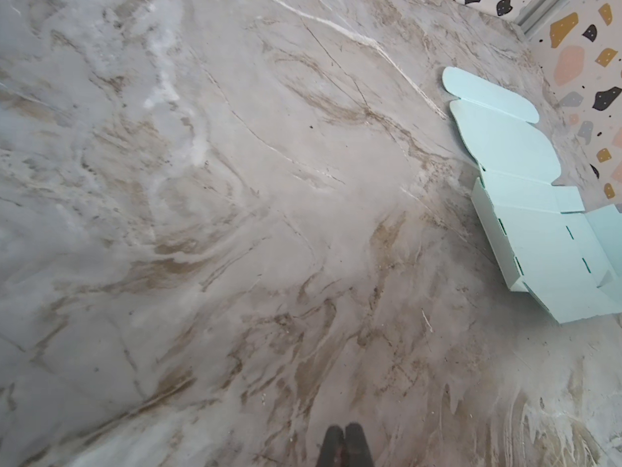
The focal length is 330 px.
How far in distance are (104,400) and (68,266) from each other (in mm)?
66

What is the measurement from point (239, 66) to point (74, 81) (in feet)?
0.37

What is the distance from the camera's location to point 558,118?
53.9cm

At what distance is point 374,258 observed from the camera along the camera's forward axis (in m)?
0.27

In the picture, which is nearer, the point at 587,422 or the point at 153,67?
the point at 153,67

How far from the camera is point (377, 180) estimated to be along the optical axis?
0.30m

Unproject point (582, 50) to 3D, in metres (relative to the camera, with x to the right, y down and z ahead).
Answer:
(0.497, -0.311, 0.584)

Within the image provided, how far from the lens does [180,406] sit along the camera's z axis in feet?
0.58

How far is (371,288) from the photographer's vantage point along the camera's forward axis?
25.5cm

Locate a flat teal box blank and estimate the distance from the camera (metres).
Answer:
(543, 212), 0.404 metres

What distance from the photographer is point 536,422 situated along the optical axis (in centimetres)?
27.3

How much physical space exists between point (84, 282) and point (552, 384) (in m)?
0.39

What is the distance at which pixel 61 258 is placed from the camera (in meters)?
0.18

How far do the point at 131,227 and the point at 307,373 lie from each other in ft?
0.43

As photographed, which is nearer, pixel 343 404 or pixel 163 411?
pixel 163 411

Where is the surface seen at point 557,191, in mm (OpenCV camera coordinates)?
(340, -53, 432)

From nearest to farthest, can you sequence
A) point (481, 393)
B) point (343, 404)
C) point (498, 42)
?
point (343, 404) → point (481, 393) → point (498, 42)

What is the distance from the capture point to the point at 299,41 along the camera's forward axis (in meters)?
0.33
